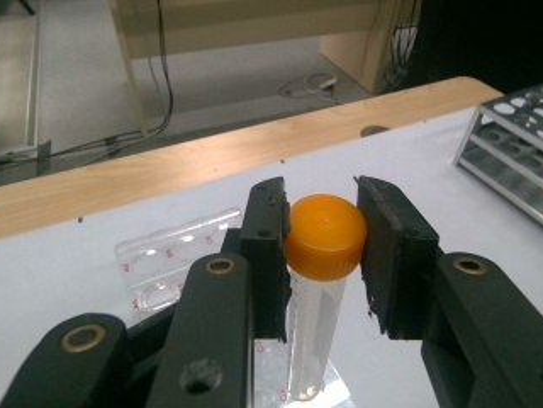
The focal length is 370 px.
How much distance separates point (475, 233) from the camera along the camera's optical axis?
32.3 centimetres

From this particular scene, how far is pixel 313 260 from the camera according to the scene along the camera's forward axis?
0.271 feet

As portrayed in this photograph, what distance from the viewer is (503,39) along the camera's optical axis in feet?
3.562

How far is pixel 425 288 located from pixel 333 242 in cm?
2.1

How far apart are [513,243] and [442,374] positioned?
12.04 inches

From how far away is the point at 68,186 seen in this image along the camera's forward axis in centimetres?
38.8

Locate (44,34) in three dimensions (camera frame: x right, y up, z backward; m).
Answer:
(-1.444, 1.078, -2.381)

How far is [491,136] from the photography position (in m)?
0.359

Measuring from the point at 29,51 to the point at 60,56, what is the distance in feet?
0.661

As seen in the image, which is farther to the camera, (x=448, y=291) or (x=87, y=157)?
(x=87, y=157)

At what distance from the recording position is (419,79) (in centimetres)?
146.2

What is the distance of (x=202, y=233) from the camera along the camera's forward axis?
226mm

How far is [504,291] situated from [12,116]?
2.053 metres

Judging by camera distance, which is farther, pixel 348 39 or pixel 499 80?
pixel 348 39

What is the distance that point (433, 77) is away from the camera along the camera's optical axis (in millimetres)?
1402

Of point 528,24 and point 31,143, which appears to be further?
point 31,143

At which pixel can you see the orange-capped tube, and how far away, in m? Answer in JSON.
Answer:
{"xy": [326, 255], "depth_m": 0.081}

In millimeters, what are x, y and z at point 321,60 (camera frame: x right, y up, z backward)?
(299, 854, -2183)
